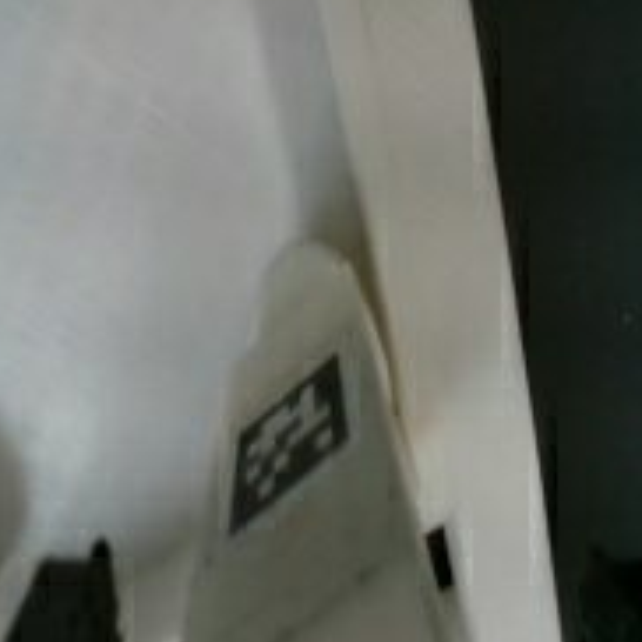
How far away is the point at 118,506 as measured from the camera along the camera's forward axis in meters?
0.155

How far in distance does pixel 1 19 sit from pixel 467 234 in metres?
0.111

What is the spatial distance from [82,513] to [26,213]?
4.9 cm

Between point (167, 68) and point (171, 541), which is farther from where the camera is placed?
point (171, 541)

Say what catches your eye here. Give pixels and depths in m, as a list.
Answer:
- tagged leg (291, 439): 0.090 m

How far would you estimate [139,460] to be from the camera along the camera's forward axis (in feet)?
0.501

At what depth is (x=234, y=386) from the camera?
0.116m

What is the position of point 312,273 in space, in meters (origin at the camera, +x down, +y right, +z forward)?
(-0.007, -0.002, 0.139)

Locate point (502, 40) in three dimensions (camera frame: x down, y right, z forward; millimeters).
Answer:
(-40, 46, 140)

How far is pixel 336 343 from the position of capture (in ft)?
0.335

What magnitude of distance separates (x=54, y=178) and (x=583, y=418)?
5.80 inches

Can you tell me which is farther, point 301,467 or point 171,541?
point 171,541

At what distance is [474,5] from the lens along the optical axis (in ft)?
0.453

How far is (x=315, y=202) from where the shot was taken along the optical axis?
14.3 cm

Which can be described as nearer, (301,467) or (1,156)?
(301,467)

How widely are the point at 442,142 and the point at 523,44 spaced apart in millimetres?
41

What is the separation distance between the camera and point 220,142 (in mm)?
139

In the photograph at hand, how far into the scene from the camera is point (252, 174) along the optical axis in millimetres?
141
